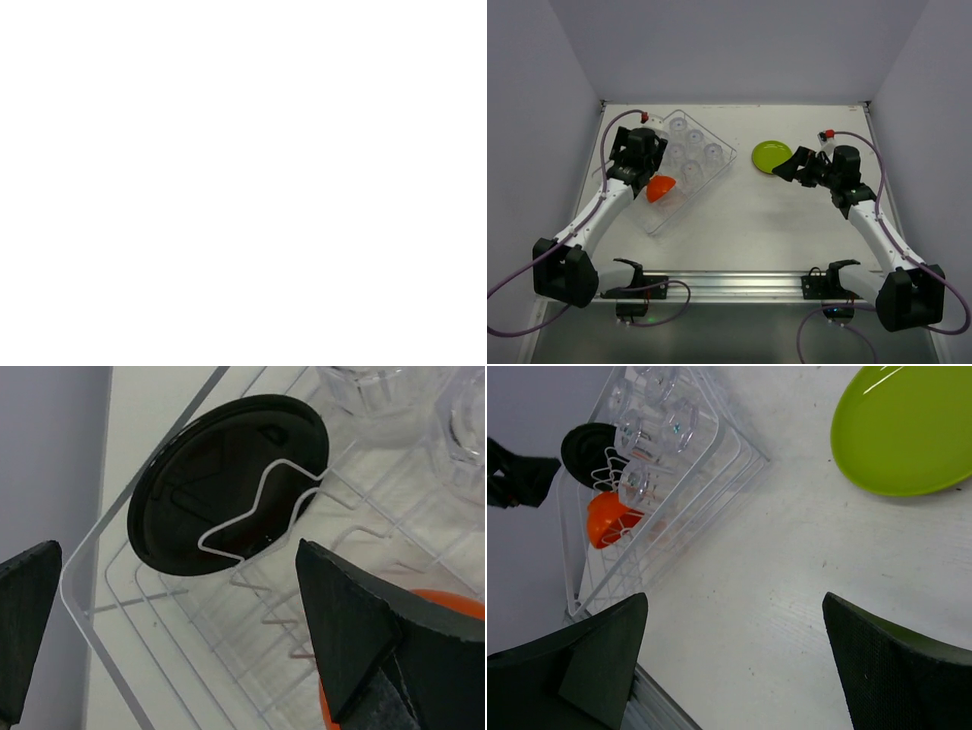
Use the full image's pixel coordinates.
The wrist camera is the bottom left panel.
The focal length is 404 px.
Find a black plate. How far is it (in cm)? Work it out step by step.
Pixel: (227, 487)
Opposite edges: (141, 560), (315, 411)
Size in the image = √((315 − 141)² + (560 − 411)²) = 229 px
True size ≈ 14.3 cm
Distance = focal length × true size / size in the image = 404 × 14.3 / 229 = 25.2 cm
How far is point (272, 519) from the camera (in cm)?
29.6
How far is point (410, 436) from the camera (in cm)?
28.6
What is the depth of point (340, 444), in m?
0.31
